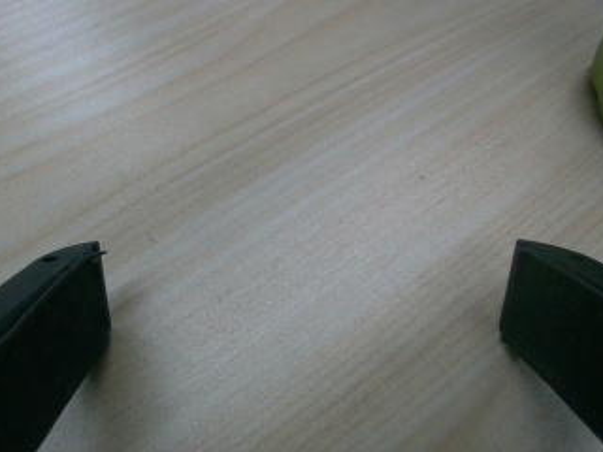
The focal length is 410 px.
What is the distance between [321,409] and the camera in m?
0.09

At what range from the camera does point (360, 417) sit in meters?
0.09

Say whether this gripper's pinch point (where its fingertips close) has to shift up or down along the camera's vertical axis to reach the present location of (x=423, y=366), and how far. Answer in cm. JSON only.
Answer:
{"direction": "down", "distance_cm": 2.5}

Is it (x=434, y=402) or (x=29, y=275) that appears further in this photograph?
(x=434, y=402)

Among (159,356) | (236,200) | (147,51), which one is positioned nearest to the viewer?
(159,356)

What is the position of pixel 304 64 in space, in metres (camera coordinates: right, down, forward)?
(0.001, -0.055, 0.139)

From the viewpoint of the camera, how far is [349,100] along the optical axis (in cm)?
13.3

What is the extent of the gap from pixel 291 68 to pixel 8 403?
4.75 inches

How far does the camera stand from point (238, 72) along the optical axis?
136 millimetres

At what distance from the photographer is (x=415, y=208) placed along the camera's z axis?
116mm

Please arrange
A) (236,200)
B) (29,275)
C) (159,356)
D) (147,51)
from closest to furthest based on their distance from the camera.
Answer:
(29,275), (159,356), (236,200), (147,51)

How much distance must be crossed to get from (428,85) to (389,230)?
2.25 inches

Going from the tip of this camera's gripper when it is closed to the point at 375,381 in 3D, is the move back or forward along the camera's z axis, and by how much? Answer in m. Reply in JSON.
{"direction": "back", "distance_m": 0.019}

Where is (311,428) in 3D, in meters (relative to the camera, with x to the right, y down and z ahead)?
(0.002, 0.044, 0.089)

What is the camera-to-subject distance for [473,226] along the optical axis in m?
0.12

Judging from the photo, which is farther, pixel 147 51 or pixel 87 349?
pixel 147 51

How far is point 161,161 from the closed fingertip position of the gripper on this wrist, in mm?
50

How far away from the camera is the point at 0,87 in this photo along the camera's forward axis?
0.412ft

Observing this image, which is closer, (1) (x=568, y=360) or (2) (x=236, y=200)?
(1) (x=568, y=360)

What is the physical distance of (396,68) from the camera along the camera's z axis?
0.462ft

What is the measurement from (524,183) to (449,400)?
2.63 inches

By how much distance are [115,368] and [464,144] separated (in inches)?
4.52

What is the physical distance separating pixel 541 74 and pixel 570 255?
3.65 inches

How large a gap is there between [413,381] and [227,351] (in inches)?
1.71

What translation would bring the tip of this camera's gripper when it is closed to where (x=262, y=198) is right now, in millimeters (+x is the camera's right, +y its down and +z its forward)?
(-12, -15, 1)

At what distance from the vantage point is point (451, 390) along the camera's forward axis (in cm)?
9.5

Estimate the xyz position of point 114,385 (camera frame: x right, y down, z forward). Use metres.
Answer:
(-0.043, 0.036, 0.090)
